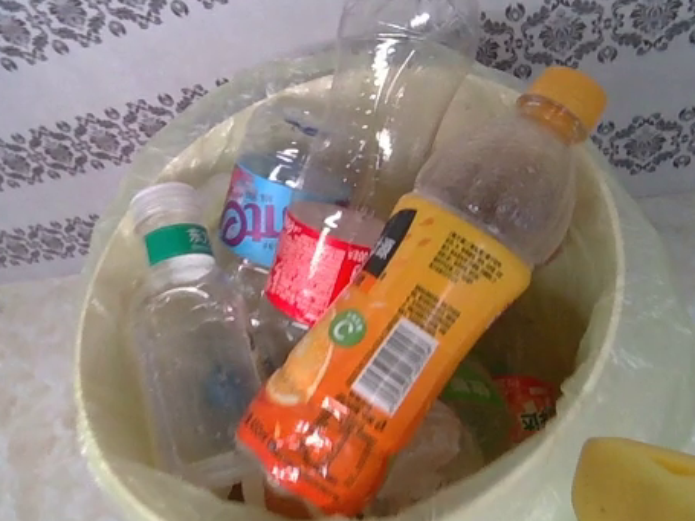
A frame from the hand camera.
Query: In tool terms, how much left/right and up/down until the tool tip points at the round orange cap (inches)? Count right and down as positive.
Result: [+4.7, -0.9]
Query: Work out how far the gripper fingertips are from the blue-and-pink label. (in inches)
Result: 9.7
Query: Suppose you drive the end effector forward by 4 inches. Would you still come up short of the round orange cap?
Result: yep
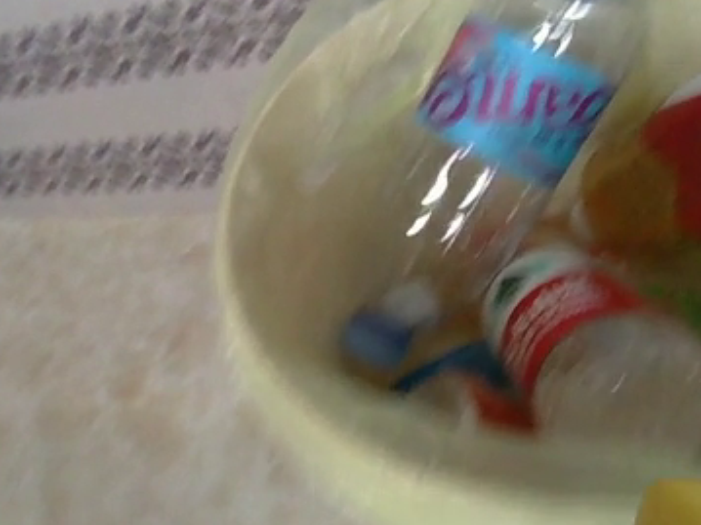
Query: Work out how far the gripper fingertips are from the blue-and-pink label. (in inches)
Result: 9.8
